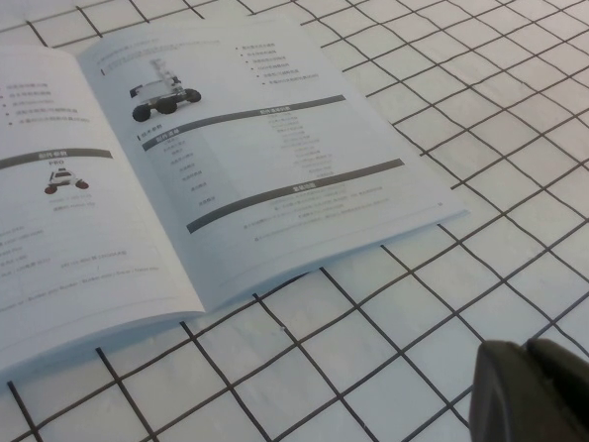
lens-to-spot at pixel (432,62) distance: 551 millimeters
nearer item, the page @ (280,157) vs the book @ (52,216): the book
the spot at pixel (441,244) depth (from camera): 411 millimeters
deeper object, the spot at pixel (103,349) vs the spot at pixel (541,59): the spot at pixel (541,59)
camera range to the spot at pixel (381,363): 349 millimeters
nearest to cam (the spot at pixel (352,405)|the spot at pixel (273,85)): the spot at pixel (352,405)
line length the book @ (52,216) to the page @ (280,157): 167 millimeters
